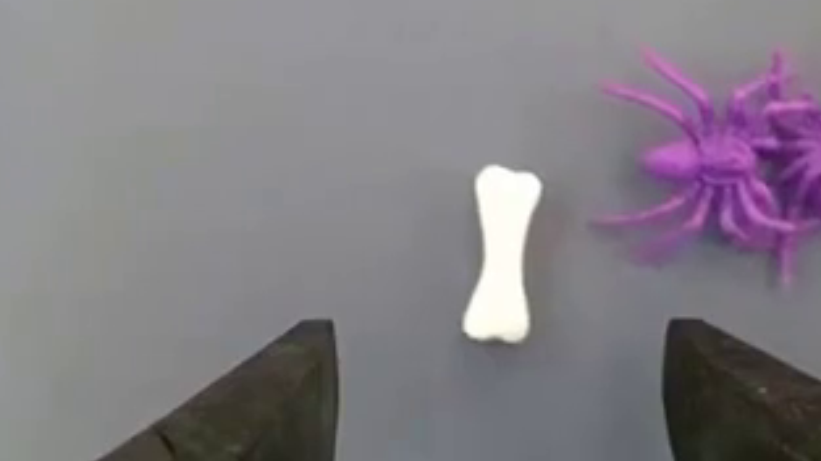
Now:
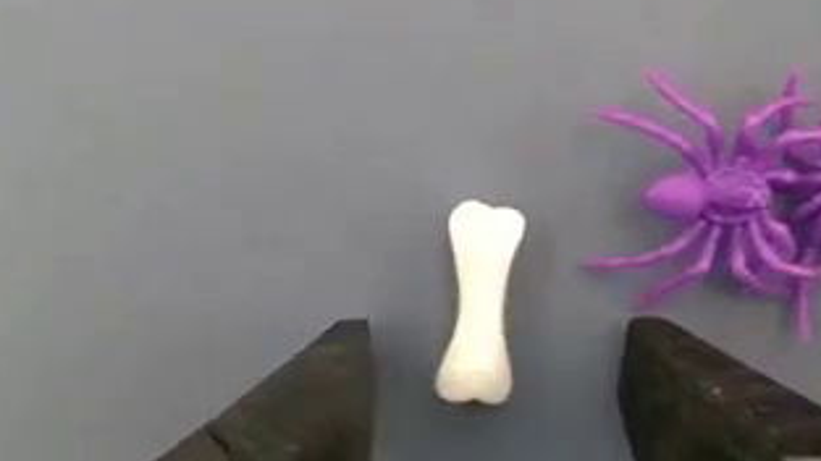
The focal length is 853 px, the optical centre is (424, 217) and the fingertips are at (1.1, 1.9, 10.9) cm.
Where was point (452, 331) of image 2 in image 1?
[478, 280]
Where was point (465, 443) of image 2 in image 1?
[490, 382]
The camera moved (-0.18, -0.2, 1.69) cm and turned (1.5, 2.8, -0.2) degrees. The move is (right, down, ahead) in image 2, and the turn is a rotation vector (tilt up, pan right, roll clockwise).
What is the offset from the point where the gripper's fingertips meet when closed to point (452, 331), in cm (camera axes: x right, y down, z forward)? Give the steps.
Match in image 1: (478, 280)
Lens distortion: small
Corrected for the turn = (478, 280) rotated by (-1.5, -2.8, 0.2) degrees = (436, 302)
Disparity in y = 302 − 331 = -29 px
Pixels from centre = 302 − 217 = 85 px
Depth = (focal length × move down − pixels from centre × move ahead) / disparity = (853 × (-0.2) − 85 × 1.69) / (-29) = (-170.6 − 143.65) / (-29) = -314.25 / (-29) = 10.8 cm
Right of the camera = (x − centre x) × depth / focal length = (452 − 424) × 10.8 / 853 = 0.4 cm
Down from the camera = (y − centre y) × depth / focal length = (331 − 217) × 10.8 / 853 = 1.4 cm
From the fingertips = (right, down, depth) − fingertips = (0.4, 1.4, 10.8) − (1.1, 1.9, 10.9) = (-0.7, -0.5, -0.1) cm
Would the fingertips close on that exact spot? yes
